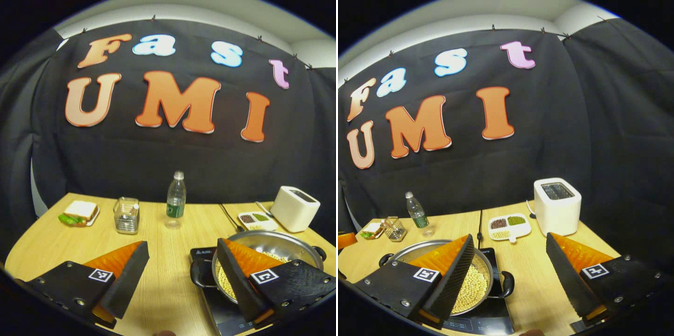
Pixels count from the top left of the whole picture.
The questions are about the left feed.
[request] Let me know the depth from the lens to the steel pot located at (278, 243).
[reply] approx. 27.3 centimetres
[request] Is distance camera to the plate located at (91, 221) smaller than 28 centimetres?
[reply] nope
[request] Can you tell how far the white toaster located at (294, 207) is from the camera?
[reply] approx. 39.3 centimetres
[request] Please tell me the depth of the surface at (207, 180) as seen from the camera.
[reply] approx. 75.5 centimetres
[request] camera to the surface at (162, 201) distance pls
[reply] approx. 79.2 centimetres
